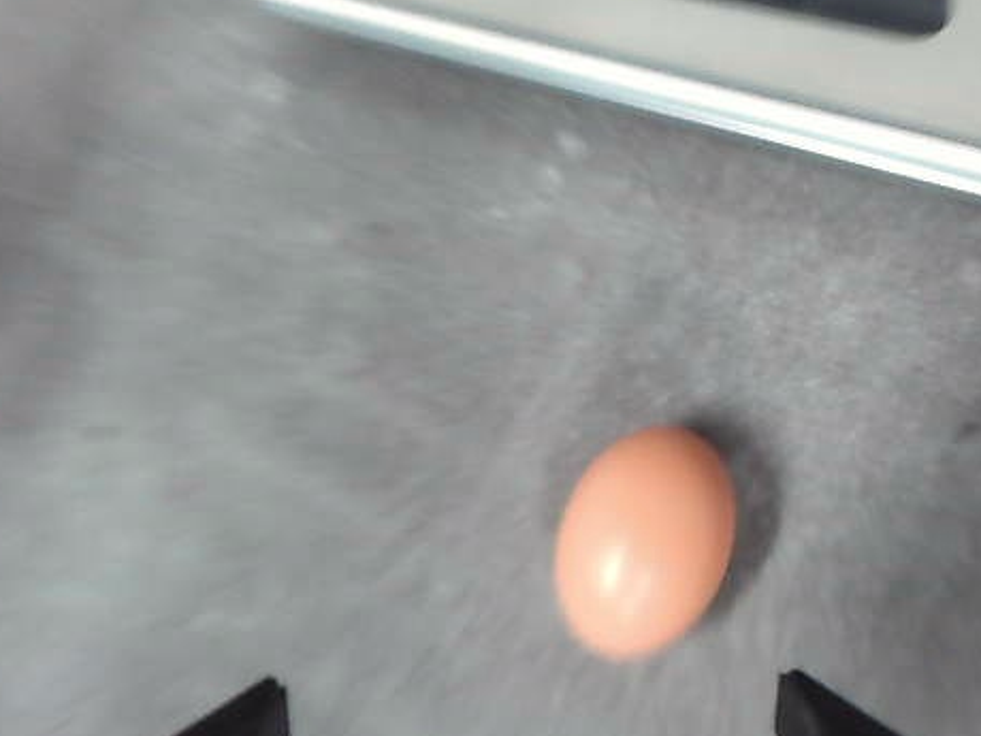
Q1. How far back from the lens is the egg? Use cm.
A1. 23.0 centimetres

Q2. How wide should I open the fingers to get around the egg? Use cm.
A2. 4.4 centimetres

